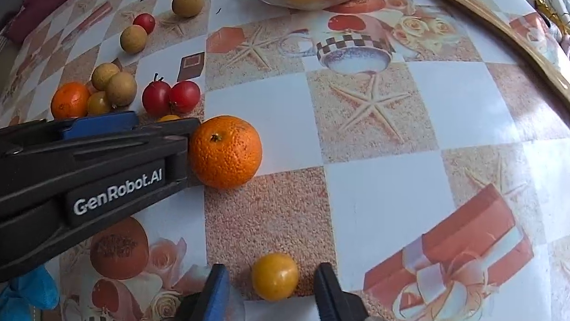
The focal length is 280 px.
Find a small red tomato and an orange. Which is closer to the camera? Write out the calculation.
Small red tomato: pixel (185, 92), depth ≈ 15.2 cm
Orange: pixel (225, 145), depth ≈ 12.2 cm
Compare the depths: 12.2 < 15.2
Closer to the camera: orange
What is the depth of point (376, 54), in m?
0.149
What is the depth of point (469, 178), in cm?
12.0
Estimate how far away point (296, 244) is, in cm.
13.2
